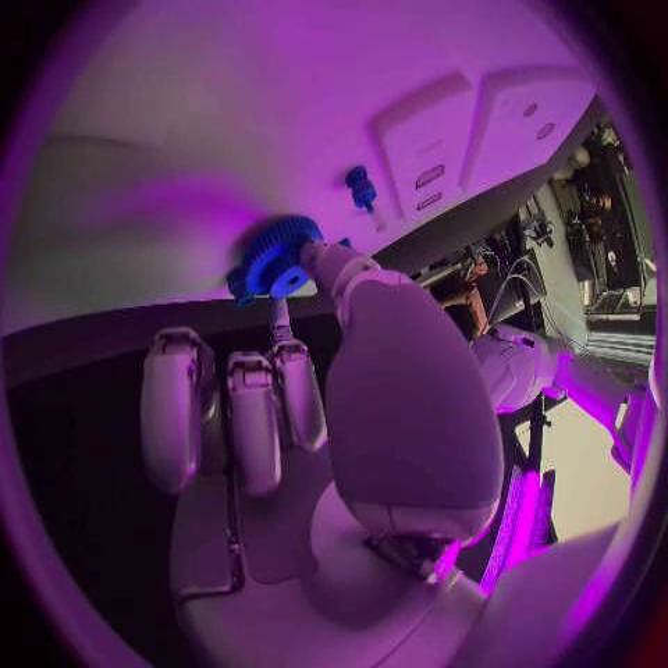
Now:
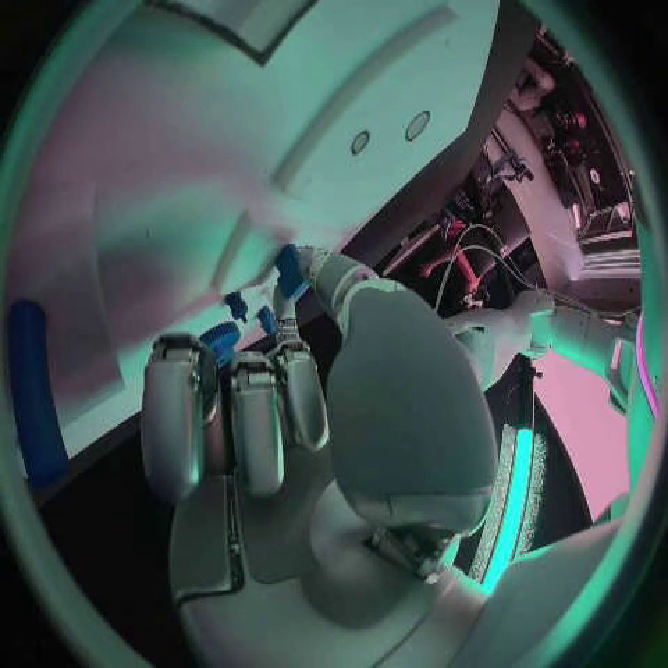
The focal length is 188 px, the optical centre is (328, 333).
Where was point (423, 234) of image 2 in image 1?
[444, 269]
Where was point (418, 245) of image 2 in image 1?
[437, 278]
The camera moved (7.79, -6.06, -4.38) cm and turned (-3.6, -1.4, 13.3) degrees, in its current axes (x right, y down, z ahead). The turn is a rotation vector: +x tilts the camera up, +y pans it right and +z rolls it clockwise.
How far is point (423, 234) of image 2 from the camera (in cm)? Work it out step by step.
In image 1: (444, 269)
Lens distortion: too large to triangulate
Depth by eye ≈ 121.9 cm
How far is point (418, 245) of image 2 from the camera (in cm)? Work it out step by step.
In image 1: (437, 278)
Lens distortion: too large to triangulate
Depth by eye ≈ 126.9 cm
